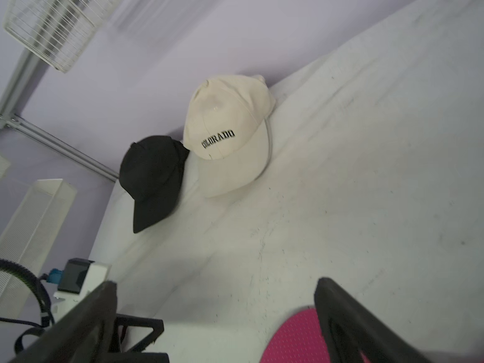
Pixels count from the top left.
Question: Is the black cap located at the right of the gripper, in this picture? Return a boolean.
Answer: False

Question: what depth is the black cap at
Report lengths in cm. No need to be exact.
Answer: 51cm

